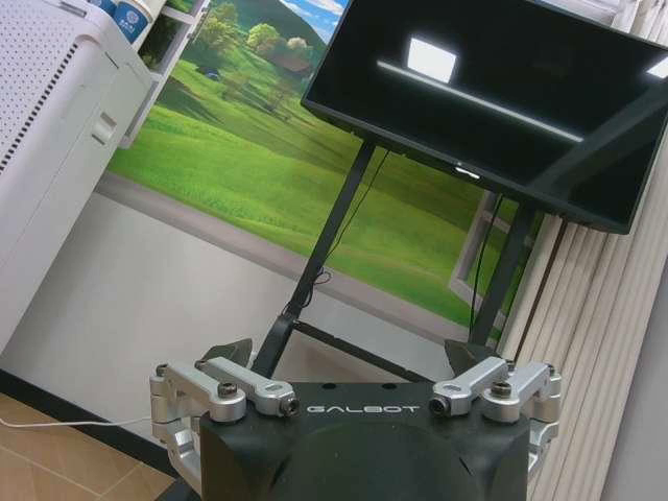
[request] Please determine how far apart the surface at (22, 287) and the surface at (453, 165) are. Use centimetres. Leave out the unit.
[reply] 119.9
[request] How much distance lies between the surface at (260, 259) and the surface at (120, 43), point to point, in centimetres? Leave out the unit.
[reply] 70.5
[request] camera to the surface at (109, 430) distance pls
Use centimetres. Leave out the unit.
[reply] 126.1
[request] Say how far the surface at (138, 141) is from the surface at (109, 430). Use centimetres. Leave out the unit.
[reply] 95.1
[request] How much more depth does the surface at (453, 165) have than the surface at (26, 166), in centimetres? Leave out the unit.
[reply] 21.7
